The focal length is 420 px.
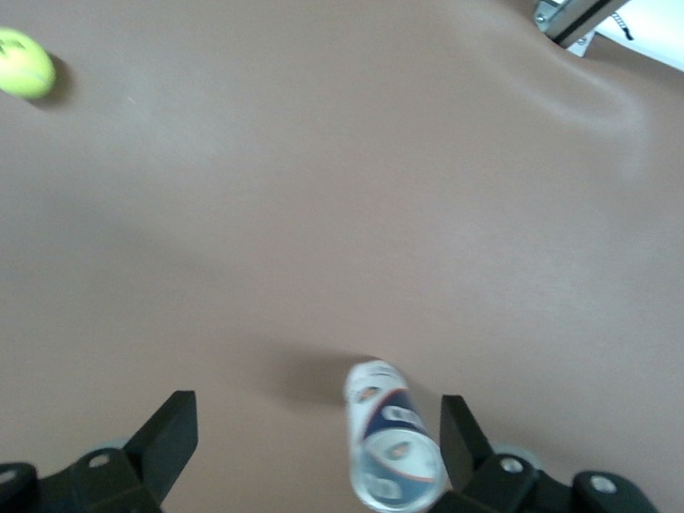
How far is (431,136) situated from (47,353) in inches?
22.63

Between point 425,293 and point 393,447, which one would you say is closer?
point 393,447

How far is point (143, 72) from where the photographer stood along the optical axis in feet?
1.70

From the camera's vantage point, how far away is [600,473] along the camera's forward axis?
100 millimetres

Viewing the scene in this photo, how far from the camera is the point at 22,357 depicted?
1.764 ft

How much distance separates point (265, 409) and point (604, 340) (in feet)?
1.53

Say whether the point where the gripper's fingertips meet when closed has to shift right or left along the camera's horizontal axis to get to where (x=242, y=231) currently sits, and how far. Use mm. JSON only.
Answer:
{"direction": "left", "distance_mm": 123}

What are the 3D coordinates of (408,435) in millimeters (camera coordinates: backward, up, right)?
(-348, -147, 54)

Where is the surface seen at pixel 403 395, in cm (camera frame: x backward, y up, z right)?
(-43.3, -14.1, 6.1)

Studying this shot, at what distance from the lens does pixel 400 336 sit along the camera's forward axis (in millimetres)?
550

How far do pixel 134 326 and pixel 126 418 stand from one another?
12.5cm

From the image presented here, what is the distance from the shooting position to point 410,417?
1.244 ft

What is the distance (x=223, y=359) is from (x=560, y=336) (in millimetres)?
451

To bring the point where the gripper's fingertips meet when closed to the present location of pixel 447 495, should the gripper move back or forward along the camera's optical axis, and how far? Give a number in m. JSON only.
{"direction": "back", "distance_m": 0.076}

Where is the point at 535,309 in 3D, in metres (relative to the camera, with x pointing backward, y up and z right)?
(-0.552, -0.065, 0.255)

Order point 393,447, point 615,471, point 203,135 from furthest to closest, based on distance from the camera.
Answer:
point 615,471 > point 203,135 > point 393,447

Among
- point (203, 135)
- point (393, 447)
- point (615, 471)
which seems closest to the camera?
point (393, 447)

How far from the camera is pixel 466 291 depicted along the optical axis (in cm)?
54.8

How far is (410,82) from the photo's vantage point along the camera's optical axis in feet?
1.73

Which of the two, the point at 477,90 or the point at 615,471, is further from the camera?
the point at 615,471

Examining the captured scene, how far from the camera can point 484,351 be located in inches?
21.82

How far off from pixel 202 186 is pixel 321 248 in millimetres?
171

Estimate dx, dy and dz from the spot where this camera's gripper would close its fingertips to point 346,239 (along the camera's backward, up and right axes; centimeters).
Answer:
(-37.5, 9.0, 1.2)

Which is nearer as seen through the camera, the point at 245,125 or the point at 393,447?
the point at 393,447

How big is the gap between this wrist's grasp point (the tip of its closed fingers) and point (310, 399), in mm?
408

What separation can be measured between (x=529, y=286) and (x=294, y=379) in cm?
33.6

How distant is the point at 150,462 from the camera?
0.381 ft
